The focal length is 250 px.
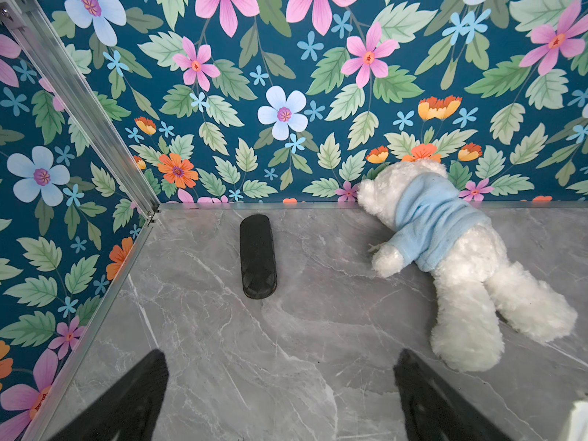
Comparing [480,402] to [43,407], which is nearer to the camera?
[480,402]

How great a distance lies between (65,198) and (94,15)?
0.271 m

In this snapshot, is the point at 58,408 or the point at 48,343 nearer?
the point at 58,408

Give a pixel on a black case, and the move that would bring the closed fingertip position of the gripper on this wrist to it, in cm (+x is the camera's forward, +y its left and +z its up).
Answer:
(257, 255), offset (32.8, 6.1, -0.7)

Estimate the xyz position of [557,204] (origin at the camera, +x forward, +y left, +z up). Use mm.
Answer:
(492, -503, 28)

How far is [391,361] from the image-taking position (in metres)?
0.340

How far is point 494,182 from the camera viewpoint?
0.476 meters

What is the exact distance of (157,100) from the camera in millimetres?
421

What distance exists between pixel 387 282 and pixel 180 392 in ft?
1.128

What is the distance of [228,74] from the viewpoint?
15.20 inches

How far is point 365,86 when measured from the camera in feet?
1.259

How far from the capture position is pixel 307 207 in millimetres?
535

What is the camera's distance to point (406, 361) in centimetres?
8.9

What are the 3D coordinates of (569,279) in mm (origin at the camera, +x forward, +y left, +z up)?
(400, -428, -86)

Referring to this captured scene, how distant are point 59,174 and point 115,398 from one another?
0.493m

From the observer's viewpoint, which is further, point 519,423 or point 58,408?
point 58,408

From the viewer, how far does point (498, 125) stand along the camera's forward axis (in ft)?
1.337

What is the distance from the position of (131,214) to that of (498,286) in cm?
69.0
